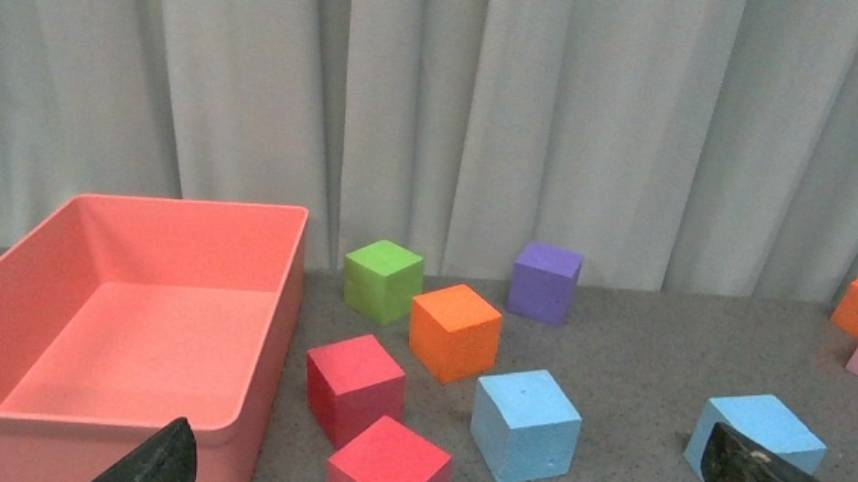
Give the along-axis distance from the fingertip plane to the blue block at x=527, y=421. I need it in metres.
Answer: 0.266
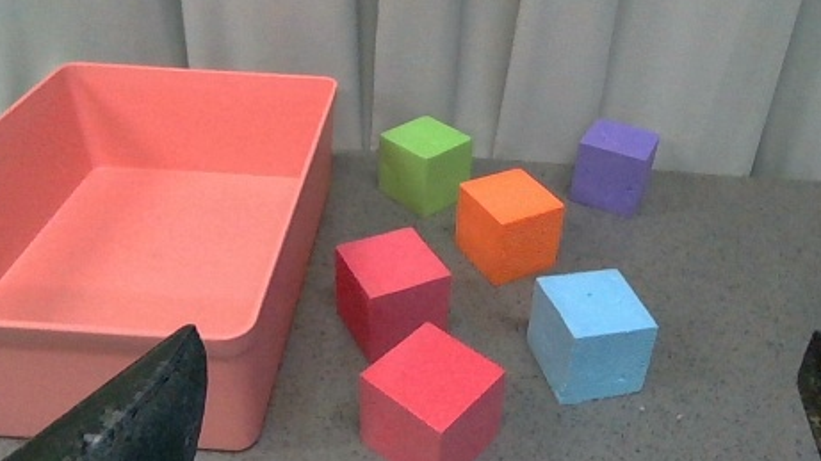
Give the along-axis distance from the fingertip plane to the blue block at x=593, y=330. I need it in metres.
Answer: 0.266
